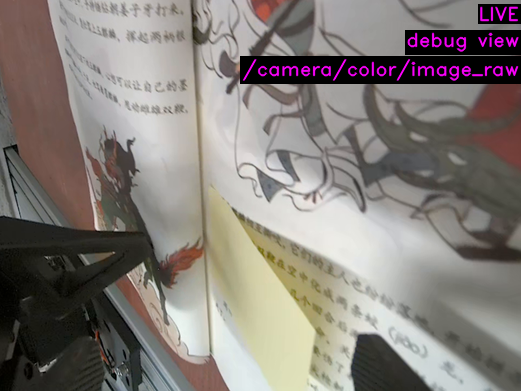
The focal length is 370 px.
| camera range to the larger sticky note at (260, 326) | 16cm |
